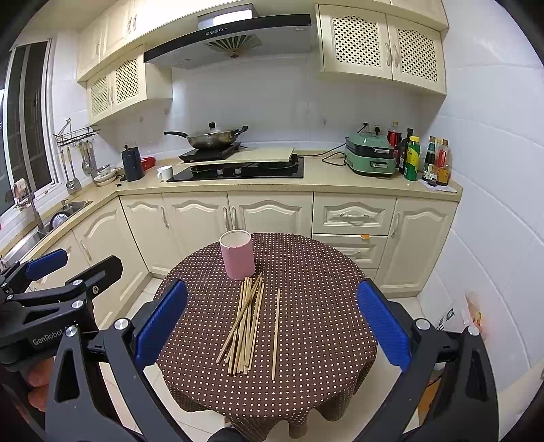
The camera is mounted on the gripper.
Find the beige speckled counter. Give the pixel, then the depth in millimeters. x=340, y=180, 930 millimeters
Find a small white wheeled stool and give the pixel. not in the image
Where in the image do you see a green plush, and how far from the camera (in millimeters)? no green plush visible
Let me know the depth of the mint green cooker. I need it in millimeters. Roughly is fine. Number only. 909
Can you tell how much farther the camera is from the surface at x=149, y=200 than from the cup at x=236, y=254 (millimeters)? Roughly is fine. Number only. 590
